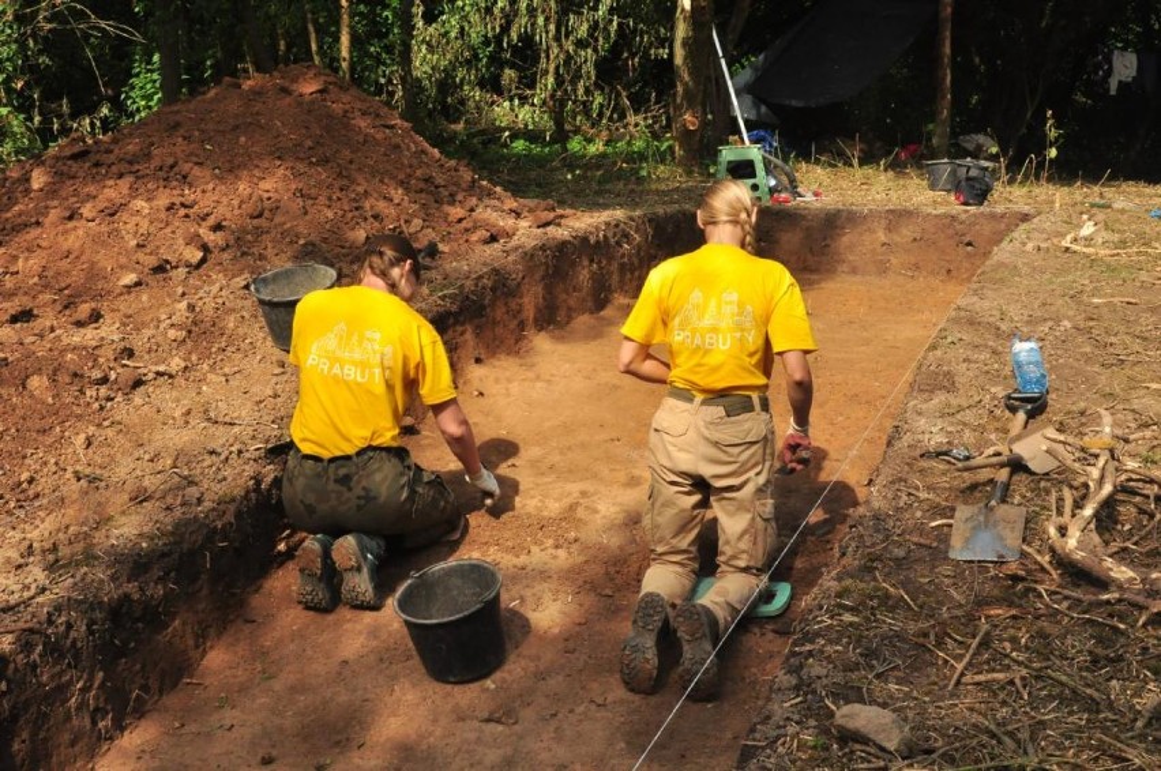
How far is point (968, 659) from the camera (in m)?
3.60
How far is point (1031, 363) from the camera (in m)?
5.84
